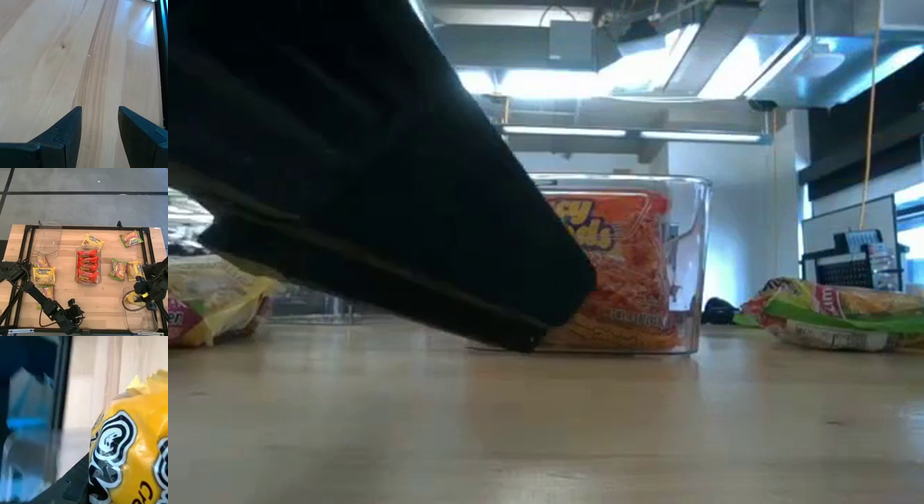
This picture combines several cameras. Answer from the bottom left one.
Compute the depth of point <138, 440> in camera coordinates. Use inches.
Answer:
2.4 in
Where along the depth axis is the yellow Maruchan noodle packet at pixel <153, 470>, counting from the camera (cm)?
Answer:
5.8 cm
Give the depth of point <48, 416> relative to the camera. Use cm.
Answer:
33.4 cm
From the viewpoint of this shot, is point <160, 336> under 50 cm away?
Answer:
Yes
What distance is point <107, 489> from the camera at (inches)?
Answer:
2.5 in
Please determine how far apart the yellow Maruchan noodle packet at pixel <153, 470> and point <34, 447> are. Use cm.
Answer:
29.2 cm
